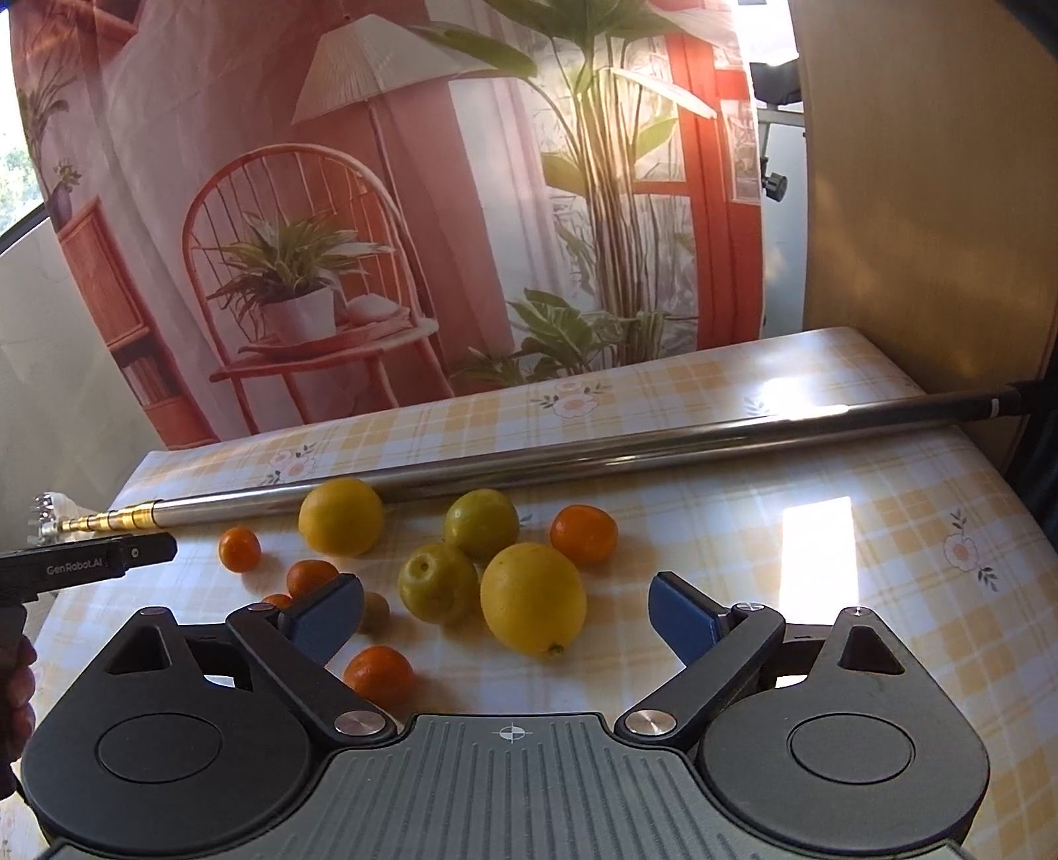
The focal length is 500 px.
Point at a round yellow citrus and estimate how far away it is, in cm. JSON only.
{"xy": [339, 520], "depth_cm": 32.1}
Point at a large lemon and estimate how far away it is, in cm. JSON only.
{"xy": [534, 601], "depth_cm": 23.3}
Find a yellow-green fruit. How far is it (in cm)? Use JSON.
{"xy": [438, 577], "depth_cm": 26.5}
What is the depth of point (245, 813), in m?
0.038
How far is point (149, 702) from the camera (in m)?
0.052
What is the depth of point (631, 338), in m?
0.703
